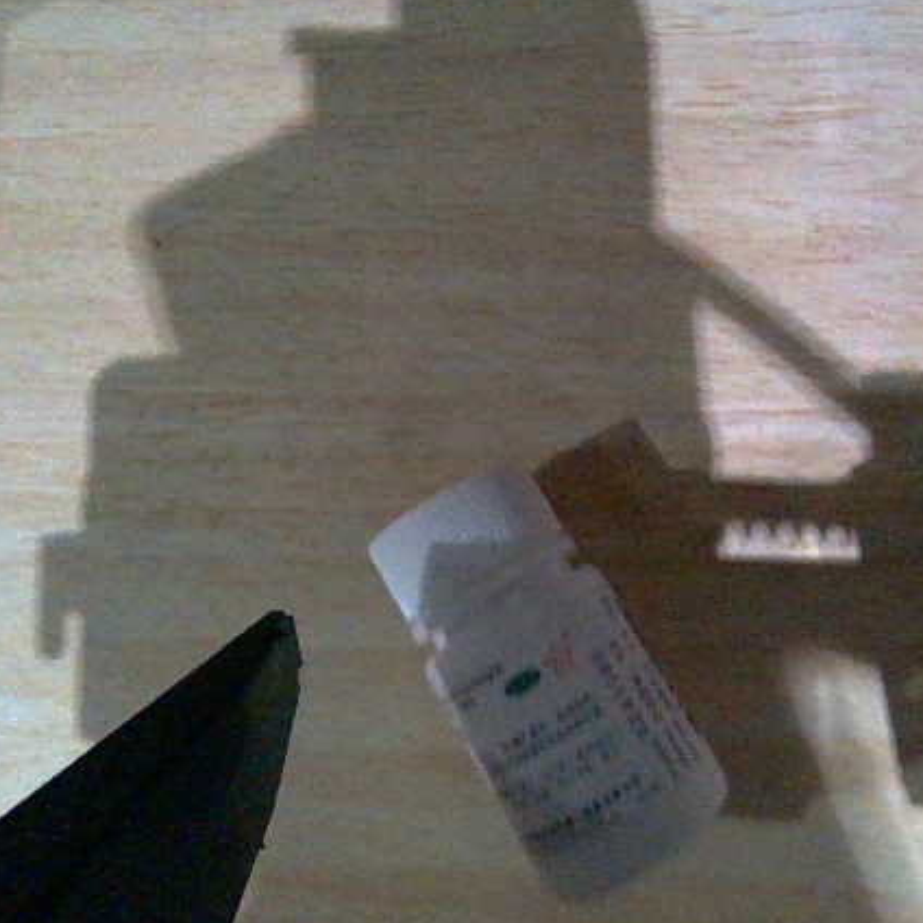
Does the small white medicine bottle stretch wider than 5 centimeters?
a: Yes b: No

b

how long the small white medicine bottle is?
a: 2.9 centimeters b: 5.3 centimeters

b

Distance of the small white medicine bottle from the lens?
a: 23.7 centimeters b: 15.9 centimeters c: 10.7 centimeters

c

